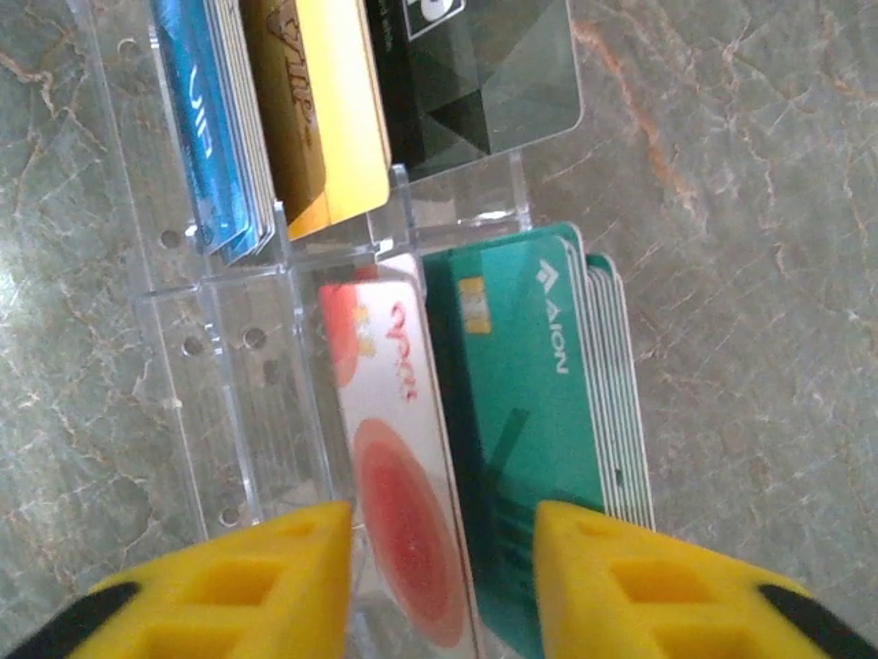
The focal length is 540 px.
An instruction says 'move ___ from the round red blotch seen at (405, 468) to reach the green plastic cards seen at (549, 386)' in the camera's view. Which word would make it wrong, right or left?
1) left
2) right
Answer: 1
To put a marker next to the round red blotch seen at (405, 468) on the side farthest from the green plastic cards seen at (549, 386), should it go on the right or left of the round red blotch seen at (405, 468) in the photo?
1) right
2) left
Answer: 2
